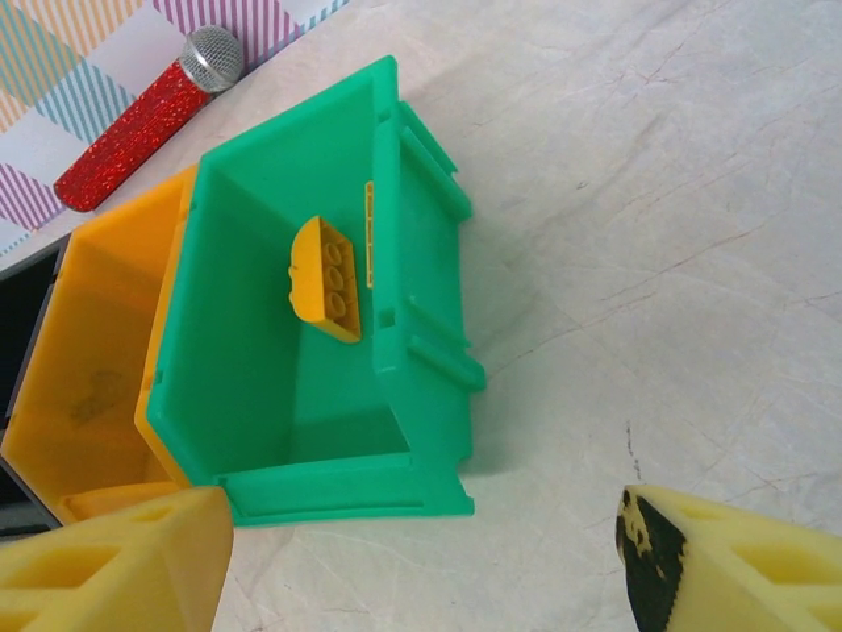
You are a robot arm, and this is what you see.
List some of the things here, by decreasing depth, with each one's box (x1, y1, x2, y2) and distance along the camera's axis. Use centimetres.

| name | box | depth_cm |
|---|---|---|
| colorful patterned cloth | [0, 0, 349, 257] | 46.0 |
| red glitter microphone | [54, 26, 245, 212] | 43.2 |
| orange plastic bin | [0, 167, 196, 524] | 28.8 |
| yellow toy block | [289, 216, 362, 344] | 25.6 |
| green plastic bin | [147, 58, 485, 525] | 24.8 |

